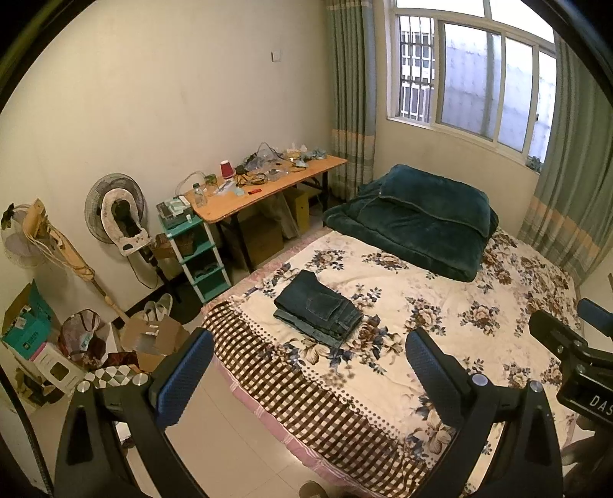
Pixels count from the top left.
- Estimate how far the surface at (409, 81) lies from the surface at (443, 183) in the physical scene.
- 117cm
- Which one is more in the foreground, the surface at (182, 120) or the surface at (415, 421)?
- the surface at (415, 421)
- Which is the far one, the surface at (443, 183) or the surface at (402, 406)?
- the surface at (443, 183)
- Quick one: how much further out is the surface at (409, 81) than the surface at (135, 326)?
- 32cm
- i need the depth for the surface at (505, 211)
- 132cm
